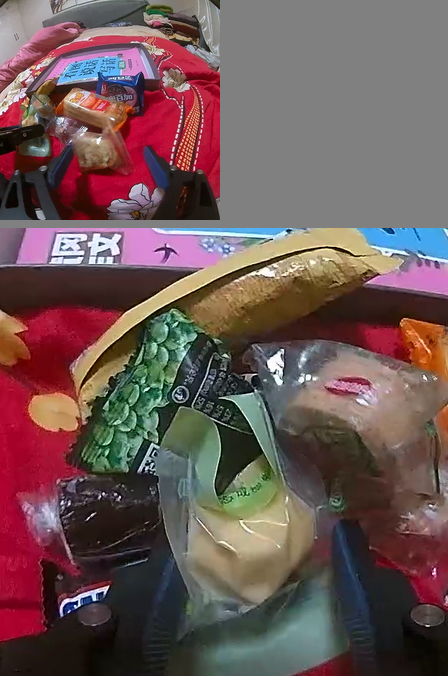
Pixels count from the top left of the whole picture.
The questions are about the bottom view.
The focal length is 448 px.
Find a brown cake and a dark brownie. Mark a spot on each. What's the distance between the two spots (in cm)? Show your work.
Brown cake: at (356, 426), depth ≈ 10.5 cm
Dark brownie: at (109, 513), depth ≈ 11.2 cm
Difference across the image ≈ 6.7 cm
Depth difference = 11.2 − 10.5 = 0.7 cm
Straight-line distance = √(difference across the image² + depth difference²) = √(6.7² + 0.7²) = 6.7 cm
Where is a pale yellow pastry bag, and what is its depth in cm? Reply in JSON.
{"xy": [240, 542], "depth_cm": 9.7}
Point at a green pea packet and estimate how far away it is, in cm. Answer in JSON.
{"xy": [145, 390], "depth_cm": 11.2}
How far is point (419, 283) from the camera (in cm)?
20.6
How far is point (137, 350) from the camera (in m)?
0.12
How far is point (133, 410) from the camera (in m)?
0.11
